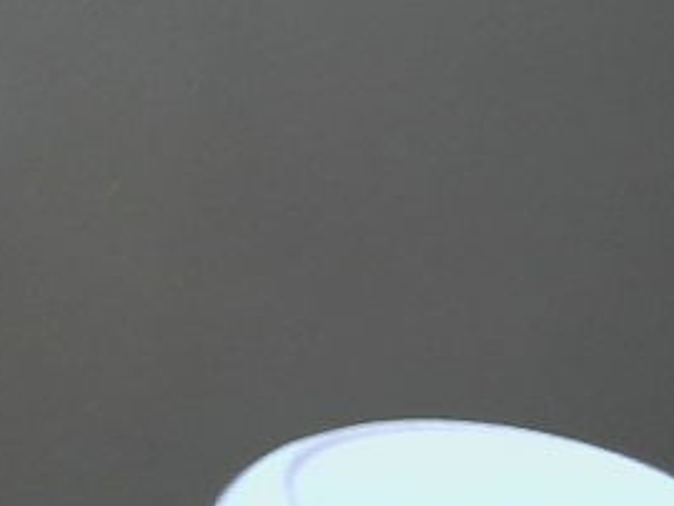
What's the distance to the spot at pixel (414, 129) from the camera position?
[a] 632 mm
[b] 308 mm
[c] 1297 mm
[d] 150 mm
[b]
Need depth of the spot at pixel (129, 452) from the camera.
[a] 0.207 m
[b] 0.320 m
[b]
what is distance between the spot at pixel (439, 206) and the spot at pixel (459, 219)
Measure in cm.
0.6 cm
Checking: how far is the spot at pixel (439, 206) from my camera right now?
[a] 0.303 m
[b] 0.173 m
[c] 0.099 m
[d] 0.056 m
[a]
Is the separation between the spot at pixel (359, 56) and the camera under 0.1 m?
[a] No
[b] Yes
[a]
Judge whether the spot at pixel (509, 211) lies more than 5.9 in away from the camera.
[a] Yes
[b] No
[a]
